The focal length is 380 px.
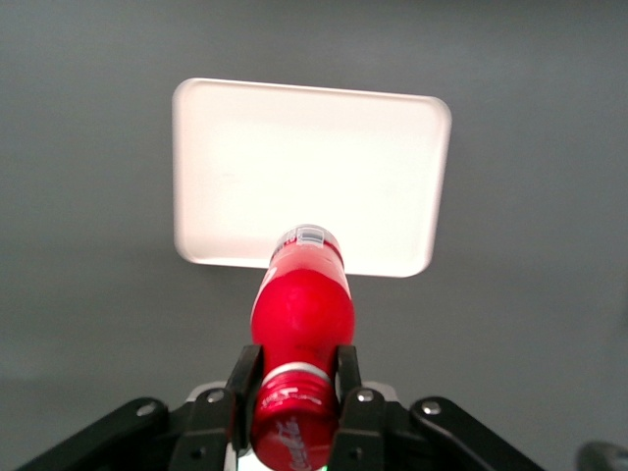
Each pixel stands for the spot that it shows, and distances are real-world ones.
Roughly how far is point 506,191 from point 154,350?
0.611m

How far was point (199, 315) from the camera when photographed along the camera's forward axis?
1.988 feet

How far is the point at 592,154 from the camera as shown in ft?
1.803

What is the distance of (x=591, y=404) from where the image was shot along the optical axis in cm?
66.5

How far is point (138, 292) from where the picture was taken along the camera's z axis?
0.594 metres

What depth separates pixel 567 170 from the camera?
0.554 meters

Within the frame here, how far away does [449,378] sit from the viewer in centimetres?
64.5

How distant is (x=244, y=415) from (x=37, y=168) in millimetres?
583

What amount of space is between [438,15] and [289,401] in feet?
1.766

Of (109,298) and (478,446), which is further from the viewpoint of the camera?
(109,298)

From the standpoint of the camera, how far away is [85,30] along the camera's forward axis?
1.620 ft

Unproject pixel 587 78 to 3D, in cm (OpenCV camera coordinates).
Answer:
(37.4, -21.9, 52.1)

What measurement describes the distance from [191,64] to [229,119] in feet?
0.279

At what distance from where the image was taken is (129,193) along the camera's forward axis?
1.809 feet

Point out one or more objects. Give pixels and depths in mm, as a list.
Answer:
- coke bottle [302, 312]: 162 mm

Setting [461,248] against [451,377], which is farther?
[451,377]

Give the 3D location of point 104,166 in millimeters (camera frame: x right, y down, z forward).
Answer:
(-308, -100, 540)

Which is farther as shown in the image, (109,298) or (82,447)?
(109,298)
